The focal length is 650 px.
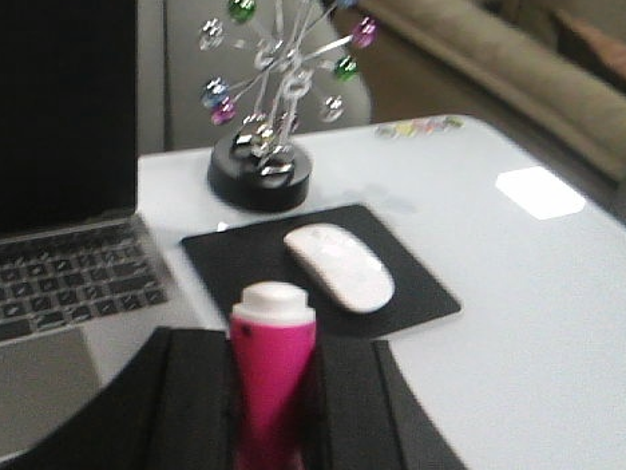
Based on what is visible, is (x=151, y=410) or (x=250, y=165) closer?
(x=151, y=410)

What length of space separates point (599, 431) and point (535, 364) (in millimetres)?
68

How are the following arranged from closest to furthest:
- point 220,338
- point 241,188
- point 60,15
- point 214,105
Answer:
1. point 220,338
2. point 60,15
3. point 214,105
4. point 241,188

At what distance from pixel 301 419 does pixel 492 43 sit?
1.362 metres

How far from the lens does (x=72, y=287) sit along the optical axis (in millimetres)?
493

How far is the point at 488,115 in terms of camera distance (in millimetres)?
1333

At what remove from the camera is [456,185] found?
0.757m

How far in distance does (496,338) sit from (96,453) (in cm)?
52.5

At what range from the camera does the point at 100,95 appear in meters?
0.515

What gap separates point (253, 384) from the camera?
109 mm

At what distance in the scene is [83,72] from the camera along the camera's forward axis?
49.9 cm

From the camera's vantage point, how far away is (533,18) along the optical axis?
5.207 ft

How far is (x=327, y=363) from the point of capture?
10.5cm

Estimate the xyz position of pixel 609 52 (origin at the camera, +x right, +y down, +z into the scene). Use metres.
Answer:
(0.571, -0.352, 1.317)

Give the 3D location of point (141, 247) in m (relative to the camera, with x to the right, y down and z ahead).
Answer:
(-0.145, 0.010, 0.546)

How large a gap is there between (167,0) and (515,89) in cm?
74.1

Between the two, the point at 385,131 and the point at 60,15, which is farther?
the point at 385,131

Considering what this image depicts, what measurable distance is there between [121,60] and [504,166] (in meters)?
0.492

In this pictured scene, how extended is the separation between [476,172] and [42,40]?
510mm

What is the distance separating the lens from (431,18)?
1449 mm

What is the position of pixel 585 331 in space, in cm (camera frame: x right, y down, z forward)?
(24.0, 8.5, 60.1)

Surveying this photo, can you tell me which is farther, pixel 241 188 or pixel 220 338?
pixel 241 188

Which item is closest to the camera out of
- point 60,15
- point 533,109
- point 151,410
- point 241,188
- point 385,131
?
point 151,410
